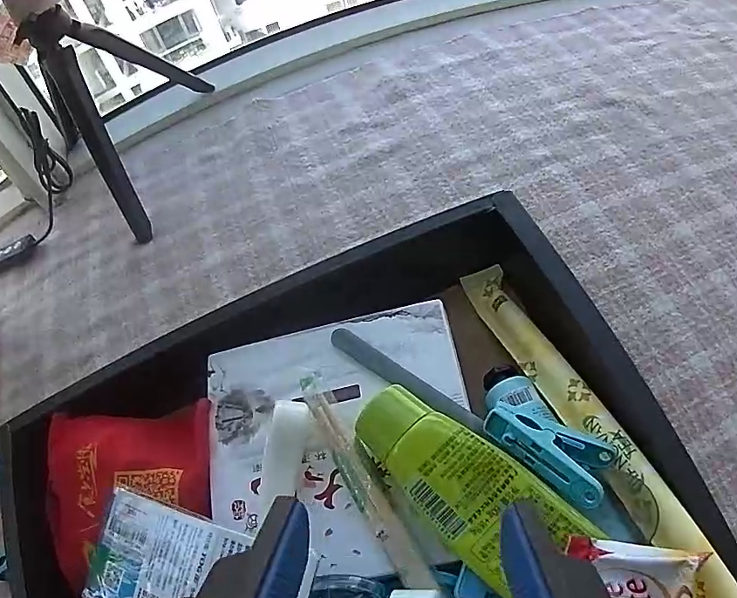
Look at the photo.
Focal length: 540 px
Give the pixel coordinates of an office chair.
office chair not visible

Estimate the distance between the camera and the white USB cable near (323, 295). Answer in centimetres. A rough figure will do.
no white USB cable visible

